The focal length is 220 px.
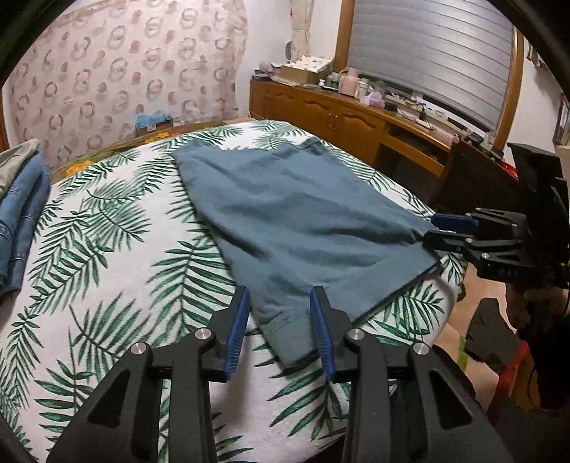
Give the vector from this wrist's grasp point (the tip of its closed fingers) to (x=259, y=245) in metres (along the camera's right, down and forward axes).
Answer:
(-0.013, -0.031, 0.024)

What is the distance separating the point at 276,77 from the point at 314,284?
6.505 ft

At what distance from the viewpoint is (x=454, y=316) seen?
0.381 m

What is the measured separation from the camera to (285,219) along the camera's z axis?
0.180m

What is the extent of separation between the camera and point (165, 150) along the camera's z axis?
30.1 cm

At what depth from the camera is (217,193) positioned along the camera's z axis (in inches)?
7.63

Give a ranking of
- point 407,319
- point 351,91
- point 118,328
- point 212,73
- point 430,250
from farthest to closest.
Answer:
1. point 212,73
2. point 351,91
3. point 430,250
4. point 407,319
5. point 118,328

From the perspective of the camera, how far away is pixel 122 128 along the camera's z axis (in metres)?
1.308

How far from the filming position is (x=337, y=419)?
9.1cm

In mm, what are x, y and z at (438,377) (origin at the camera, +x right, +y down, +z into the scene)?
(53, 46, 48)

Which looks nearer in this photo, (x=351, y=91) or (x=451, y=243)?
(x=451, y=243)

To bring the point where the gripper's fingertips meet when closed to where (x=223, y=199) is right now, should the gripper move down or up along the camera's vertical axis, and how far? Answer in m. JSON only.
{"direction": "up", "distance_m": 0.070}

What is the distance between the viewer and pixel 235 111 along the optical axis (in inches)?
71.14

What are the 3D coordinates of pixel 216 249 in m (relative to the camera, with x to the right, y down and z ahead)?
(-0.050, 0.008, 0.172)

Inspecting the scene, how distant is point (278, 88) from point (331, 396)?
1.940 m

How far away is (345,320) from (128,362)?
0.292 ft

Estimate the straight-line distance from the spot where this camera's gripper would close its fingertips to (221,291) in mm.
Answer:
42

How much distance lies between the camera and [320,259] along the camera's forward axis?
0.159 meters

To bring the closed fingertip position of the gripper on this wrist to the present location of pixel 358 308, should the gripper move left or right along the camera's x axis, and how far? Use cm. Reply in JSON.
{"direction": "right", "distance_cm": 5.3}

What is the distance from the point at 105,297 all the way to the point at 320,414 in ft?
0.545

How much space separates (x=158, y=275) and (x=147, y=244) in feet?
0.123

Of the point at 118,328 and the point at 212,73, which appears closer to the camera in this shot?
the point at 118,328

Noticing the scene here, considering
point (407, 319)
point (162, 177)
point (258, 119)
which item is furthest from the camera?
point (258, 119)

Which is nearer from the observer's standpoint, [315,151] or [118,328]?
[118,328]

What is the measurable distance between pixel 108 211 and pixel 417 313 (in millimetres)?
319

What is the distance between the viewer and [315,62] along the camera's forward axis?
137.4cm

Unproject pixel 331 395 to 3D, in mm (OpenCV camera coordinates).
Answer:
(30, 90, 102)
